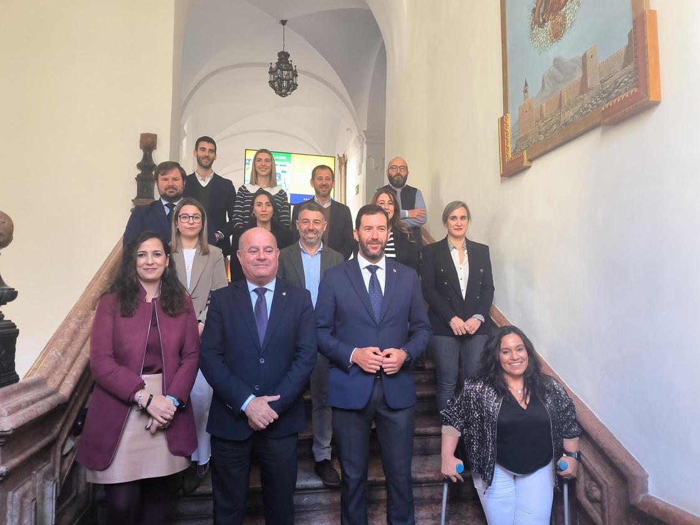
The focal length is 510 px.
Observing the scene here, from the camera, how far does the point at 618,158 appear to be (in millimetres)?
2382

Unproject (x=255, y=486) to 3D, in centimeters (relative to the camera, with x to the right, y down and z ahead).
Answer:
(-50, 118, 271)

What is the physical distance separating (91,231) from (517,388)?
393 centimetres

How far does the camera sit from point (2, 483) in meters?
1.74

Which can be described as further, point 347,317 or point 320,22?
point 320,22

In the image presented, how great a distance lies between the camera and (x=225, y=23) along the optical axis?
8.93 m

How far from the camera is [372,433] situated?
11.0 feet

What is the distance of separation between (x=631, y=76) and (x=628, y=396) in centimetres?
142

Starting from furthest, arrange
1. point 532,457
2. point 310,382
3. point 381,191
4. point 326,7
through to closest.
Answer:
1. point 326,7
2. point 381,191
3. point 310,382
4. point 532,457

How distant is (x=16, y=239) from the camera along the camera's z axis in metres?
4.49

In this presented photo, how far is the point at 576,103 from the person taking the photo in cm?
268

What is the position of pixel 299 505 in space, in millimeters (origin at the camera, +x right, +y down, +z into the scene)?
(-269, 1292, 2718)

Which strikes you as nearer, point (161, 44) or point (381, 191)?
point (381, 191)

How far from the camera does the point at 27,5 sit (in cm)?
472

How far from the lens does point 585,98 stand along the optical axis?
259 centimetres

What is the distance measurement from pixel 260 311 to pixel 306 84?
10494 millimetres

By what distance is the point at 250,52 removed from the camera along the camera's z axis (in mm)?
10150

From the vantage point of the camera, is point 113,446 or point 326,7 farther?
point 326,7

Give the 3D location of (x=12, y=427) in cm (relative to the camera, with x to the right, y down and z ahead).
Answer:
(-113, 55, 171)

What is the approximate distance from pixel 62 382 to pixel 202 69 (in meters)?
8.88

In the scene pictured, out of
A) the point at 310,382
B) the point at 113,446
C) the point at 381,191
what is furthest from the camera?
the point at 381,191

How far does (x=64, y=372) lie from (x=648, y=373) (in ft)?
8.23

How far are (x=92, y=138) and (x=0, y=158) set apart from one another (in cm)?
77
